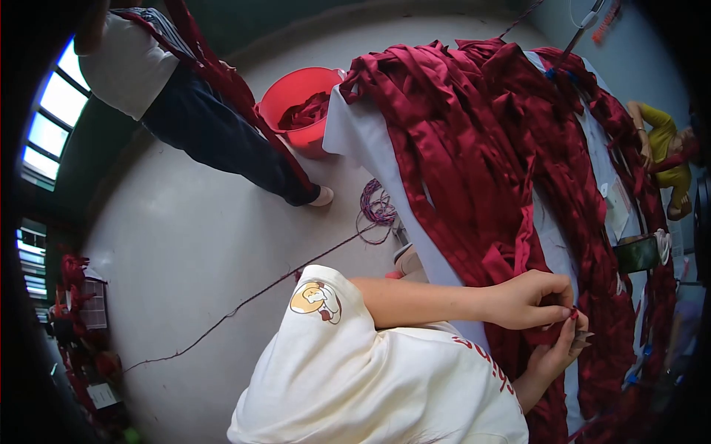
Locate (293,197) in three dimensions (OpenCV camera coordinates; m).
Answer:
(-0.352, -0.152, 1.068)

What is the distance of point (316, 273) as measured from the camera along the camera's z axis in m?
0.23

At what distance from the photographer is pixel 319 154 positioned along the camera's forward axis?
1.15 m

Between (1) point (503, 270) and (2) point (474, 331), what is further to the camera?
(2) point (474, 331)

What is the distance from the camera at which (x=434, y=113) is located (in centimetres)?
34.1

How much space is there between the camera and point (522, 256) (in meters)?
0.28

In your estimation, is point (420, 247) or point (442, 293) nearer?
point (442, 293)

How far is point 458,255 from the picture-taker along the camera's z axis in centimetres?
35.3

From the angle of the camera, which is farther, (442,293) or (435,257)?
(435,257)

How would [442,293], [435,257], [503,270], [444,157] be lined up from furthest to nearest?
[435,257] → [444,157] → [503,270] → [442,293]

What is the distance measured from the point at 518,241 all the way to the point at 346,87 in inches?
16.50

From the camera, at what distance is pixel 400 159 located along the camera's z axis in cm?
37.5

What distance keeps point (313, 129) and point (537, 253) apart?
1.23 metres

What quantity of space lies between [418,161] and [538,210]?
0.27 m

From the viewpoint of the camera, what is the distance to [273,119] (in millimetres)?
1059

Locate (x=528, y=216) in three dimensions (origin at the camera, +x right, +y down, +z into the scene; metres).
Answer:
(0.273, -0.020, 0.309)

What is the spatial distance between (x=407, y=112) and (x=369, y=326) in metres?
0.33

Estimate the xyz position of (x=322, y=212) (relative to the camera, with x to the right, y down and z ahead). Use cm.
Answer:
(-22.9, -8.3, 118.7)

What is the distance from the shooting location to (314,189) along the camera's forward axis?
1.08 m

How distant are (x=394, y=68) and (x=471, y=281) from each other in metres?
0.42

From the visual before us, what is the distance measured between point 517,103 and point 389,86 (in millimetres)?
257

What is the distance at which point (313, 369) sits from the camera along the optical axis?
0.13 m

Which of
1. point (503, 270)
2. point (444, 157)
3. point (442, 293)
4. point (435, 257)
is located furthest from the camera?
point (435, 257)
